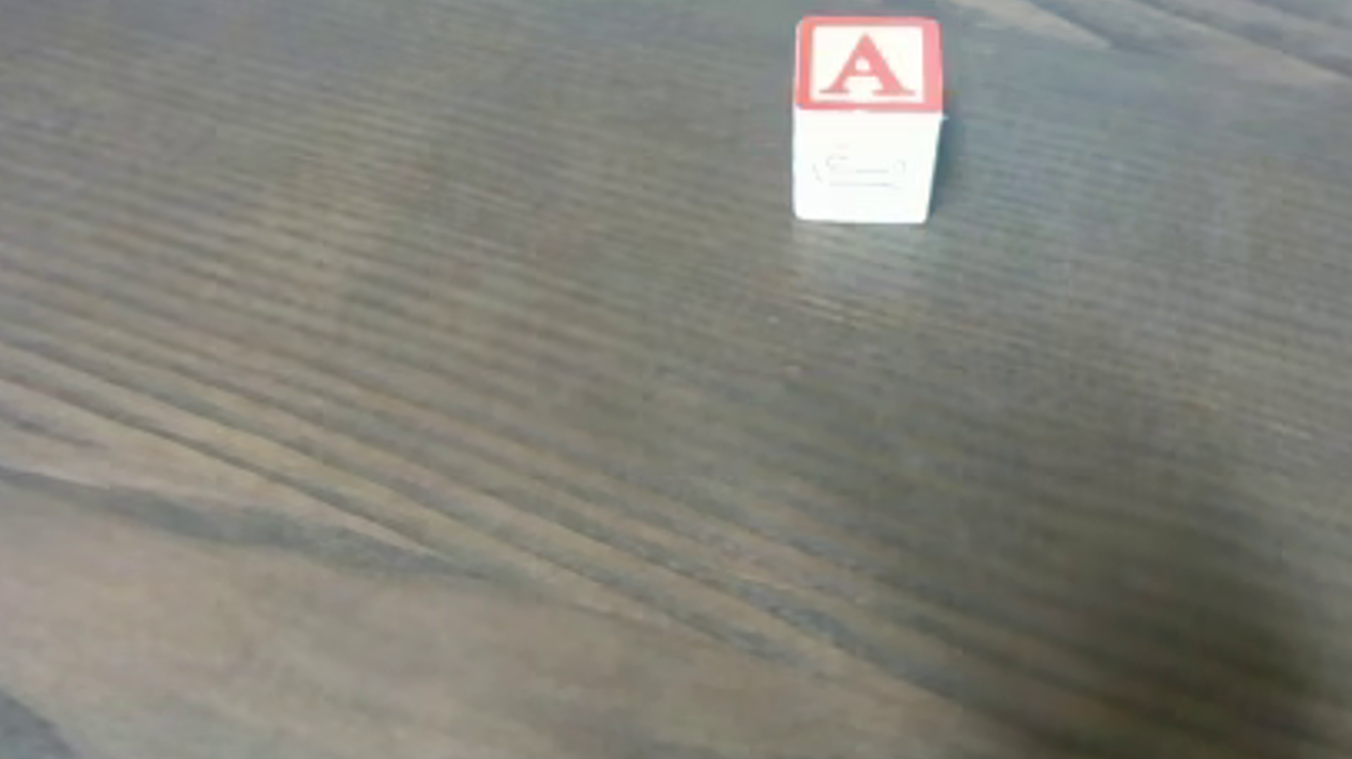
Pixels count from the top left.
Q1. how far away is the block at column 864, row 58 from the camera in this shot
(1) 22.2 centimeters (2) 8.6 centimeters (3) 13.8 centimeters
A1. (1) 22.2 centimeters

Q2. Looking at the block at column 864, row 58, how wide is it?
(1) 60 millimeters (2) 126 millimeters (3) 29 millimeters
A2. (3) 29 millimeters

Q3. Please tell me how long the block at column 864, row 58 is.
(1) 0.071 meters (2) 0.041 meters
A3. (2) 0.041 meters

